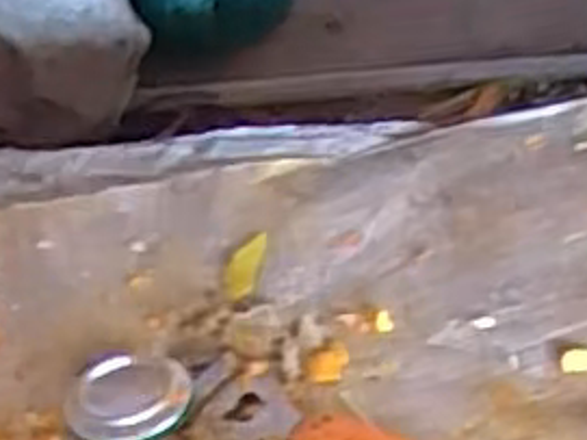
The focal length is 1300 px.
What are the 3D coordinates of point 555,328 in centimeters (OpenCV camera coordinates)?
(14.7, 6.1, 72.4)

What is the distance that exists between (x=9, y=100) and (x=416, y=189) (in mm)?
695

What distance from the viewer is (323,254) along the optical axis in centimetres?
79.0

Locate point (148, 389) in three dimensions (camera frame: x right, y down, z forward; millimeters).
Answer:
(-73, 86, 676)

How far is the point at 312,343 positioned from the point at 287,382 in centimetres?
3.1

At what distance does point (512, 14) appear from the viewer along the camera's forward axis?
5.460 feet

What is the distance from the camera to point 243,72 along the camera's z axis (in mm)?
1554

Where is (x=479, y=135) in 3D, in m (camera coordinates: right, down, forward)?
(0.127, -0.058, 0.882)

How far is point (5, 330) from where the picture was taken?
2.397ft

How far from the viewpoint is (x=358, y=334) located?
0.727m

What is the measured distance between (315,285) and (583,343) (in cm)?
15.9

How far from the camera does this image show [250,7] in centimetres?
167.2

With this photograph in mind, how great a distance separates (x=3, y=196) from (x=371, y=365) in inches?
10.72

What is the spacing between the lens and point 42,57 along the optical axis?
4.569 feet

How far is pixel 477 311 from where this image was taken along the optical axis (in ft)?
2.420

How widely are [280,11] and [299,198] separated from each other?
2.848 feet

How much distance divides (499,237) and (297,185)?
0.137 m

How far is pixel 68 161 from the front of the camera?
0.869m
